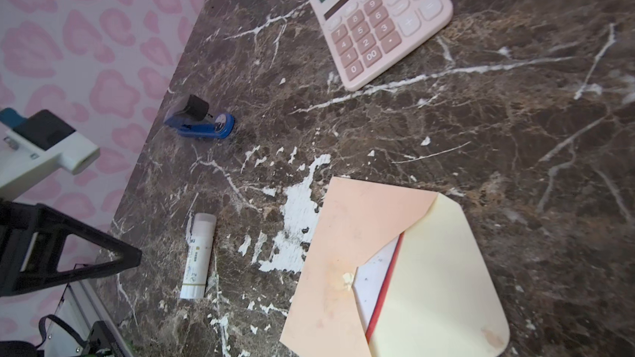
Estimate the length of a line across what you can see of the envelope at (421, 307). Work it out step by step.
Physical size ≈ 17.3 cm
Edges: (302, 270), (509, 335)
Size in the image = √((509 − 302)² + (335 − 270)²) = 217 px
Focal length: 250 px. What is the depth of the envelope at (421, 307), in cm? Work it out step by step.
Depth = focal length × physical size ÷ size in the image = 250 × 17.3 ÷ 217 = 19.9 cm
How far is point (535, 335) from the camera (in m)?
0.156
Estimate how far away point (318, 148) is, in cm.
28.4
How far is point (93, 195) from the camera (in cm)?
54.9
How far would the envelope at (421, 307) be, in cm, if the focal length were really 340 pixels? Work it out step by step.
Depth = focal length × physical size ÷ size in the image = 340 × 17.3 ÷ 217 = 27.1 cm
